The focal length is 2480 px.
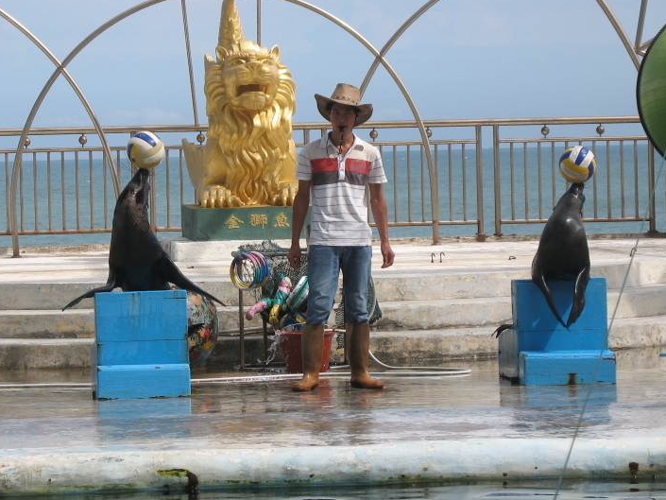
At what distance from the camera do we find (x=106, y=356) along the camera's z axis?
48.8ft

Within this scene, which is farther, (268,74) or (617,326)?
(268,74)

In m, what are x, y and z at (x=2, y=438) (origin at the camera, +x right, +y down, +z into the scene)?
(-1.55, 0.88, 11.58)

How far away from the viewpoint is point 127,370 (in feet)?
48.2

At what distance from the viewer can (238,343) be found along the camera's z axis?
18.2 metres

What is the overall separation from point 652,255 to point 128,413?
10.7 meters

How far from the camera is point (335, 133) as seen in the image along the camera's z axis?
49.8ft

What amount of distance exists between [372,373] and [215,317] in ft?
3.82

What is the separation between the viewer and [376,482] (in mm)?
10627

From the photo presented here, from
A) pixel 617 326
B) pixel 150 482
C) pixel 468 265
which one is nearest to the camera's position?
pixel 150 482

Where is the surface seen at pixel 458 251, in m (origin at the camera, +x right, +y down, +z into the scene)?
(1.35, 0.02, 26.56)

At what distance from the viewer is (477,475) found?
10632 millimetres

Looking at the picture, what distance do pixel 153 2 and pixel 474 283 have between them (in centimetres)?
820

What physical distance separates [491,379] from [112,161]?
43.2ft

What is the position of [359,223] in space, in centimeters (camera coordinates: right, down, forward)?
(16, -16, 1503)

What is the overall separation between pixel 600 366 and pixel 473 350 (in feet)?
11.3

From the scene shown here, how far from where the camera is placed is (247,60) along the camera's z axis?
2356cm

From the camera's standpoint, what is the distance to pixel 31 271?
74.9 feet

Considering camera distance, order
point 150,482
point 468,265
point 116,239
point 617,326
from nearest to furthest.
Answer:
point 150,482, point 116,239, point 617,326, point 468,265

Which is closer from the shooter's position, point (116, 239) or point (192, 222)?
point (116, 239)

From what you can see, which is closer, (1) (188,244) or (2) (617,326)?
(2) (617,326)

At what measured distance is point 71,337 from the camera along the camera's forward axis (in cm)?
1896

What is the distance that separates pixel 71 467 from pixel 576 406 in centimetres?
361
